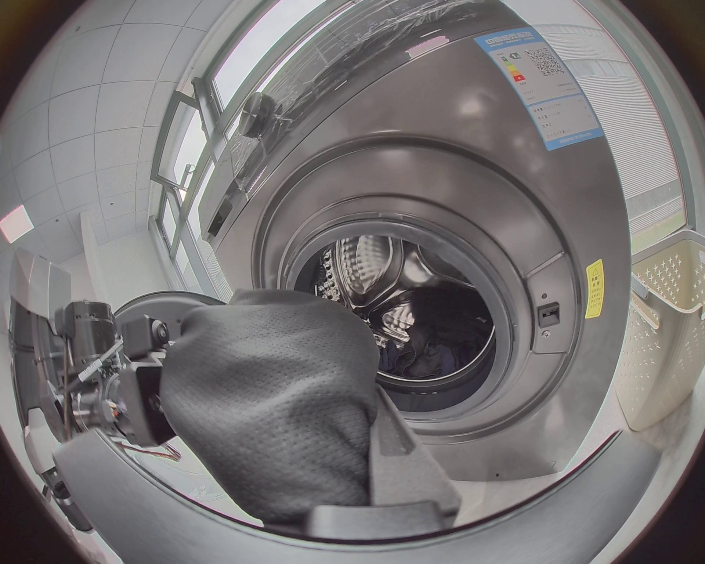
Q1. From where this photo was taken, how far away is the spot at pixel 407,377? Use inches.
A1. 13.2

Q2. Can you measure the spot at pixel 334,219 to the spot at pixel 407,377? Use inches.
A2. 12.2

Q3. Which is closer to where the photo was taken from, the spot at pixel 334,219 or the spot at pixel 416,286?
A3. spot at pixel 334,219

